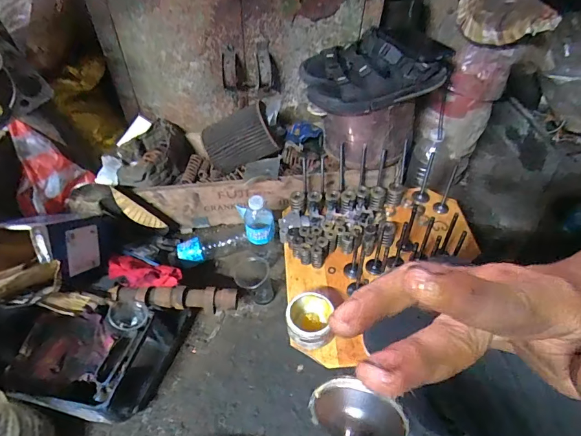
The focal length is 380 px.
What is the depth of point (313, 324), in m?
0.633
